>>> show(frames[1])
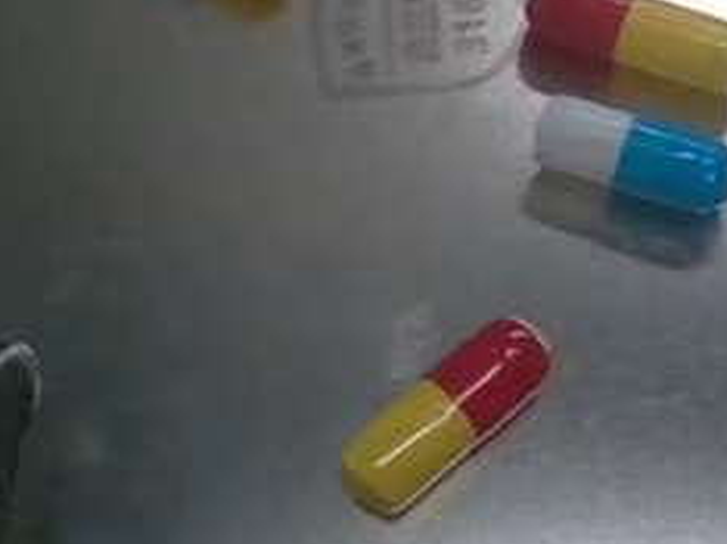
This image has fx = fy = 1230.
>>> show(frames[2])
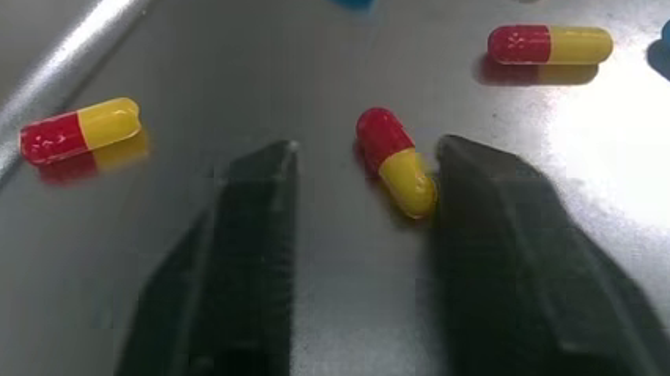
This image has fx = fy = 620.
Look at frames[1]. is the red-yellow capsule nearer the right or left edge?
right
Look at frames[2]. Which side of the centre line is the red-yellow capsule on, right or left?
left
